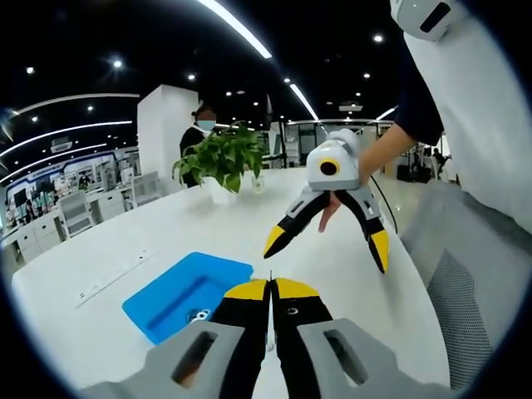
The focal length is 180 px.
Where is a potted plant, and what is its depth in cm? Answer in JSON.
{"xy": [220, 158], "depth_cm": 62.9}
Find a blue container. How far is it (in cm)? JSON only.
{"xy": [193, 287], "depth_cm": 25.3}
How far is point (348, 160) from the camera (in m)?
0.213
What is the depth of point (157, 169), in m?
2.807
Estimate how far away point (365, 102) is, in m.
4.491
